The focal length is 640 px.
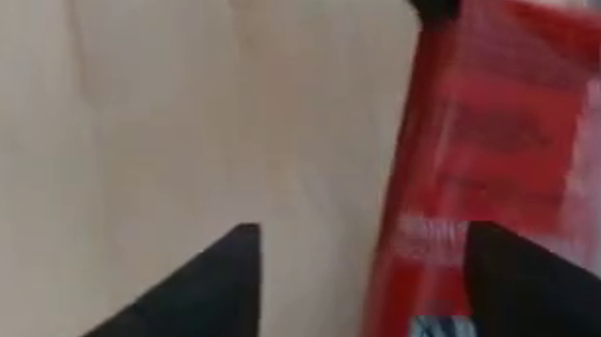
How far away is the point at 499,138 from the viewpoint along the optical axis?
0.383ft

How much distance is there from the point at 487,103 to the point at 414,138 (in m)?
0.015

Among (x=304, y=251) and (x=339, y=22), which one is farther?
(x=339, y=22)

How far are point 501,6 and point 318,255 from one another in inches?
3.23

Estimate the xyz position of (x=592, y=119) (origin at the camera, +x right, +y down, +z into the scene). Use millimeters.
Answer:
(55, -9, 120)

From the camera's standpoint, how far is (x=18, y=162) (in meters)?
0.174

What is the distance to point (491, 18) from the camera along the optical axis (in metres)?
0.116

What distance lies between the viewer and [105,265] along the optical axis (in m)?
0.167

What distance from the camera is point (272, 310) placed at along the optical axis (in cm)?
16.5

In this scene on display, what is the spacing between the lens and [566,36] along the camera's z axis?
0.389 ft

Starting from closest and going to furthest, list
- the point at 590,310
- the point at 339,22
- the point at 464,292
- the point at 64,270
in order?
the point at 590,310
the point at 464,292
the point at 64,270
the point at 339,22

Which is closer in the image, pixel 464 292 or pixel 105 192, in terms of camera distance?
pixel 464 292

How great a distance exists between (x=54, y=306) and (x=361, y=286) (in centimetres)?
7.8

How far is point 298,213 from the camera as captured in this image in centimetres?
17.4

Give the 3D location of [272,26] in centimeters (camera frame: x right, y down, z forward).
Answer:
(-0.8, -4.3, 19.3)

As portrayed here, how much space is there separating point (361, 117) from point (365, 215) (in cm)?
2.9

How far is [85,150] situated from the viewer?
0.176 metres

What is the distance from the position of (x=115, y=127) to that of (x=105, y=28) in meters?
0.033

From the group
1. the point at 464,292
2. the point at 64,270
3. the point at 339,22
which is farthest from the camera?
the point at 339,22

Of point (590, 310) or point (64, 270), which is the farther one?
point (64, 270)

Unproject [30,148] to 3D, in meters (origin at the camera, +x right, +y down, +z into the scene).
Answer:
(-0.074, -0.006, 0.176)

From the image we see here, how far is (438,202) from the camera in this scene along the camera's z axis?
115 millimetres

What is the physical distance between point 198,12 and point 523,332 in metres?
0.142
